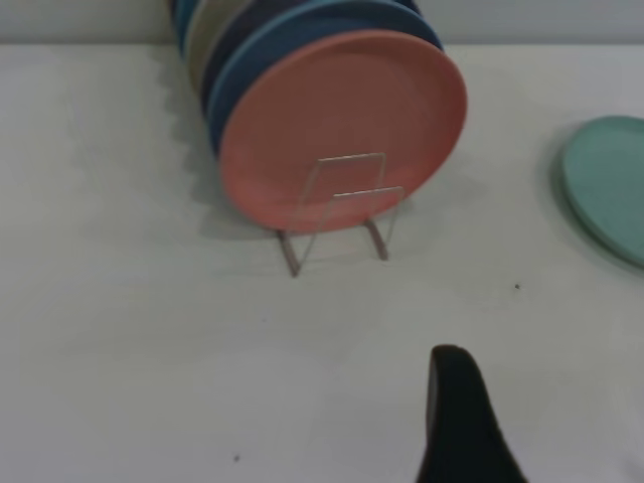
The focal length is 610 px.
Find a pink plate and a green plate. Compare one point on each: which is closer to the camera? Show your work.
Pink plate: at (365, 91), depth ≈ 46.1 cm
Green plate: at (602, 166), depth ≈ 66.1 cm
Comparison: 46.1 < 66.1
Answer: pink plate
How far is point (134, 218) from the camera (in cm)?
52.8
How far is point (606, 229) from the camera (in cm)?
60.7
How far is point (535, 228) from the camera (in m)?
0.609
